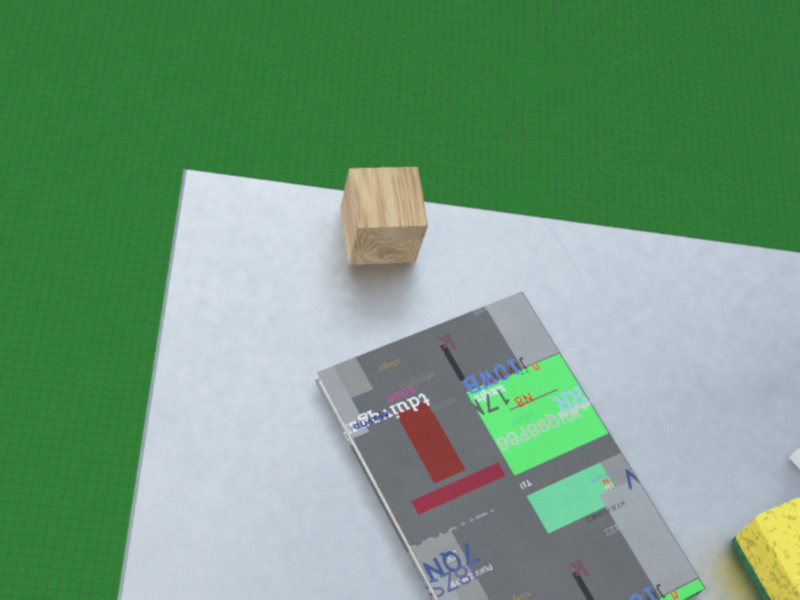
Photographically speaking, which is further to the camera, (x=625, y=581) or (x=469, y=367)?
(x=469, y=367)

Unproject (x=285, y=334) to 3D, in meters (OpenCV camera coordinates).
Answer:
(-0.063, 0.019, 0.773)

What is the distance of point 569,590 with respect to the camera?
71.5 cm

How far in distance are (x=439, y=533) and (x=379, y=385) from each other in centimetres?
8.8

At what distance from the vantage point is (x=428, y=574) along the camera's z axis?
2.318ft

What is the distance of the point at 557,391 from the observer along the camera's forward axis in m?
0.772

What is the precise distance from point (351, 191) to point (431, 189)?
120.6 centimetres

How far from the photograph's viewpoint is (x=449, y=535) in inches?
28.30

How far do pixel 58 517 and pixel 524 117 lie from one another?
35.26 inches

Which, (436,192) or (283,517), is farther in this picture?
(436,192)

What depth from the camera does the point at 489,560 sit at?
0.716 meters

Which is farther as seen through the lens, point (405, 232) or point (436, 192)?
point (436, 192)

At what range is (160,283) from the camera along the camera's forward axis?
1835 millimetres

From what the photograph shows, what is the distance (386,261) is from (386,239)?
0.024 metres

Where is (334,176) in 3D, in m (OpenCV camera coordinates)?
(-0.092, -0.174, 1.966)

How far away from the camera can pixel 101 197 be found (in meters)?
1.885

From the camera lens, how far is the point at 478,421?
754 millimetres
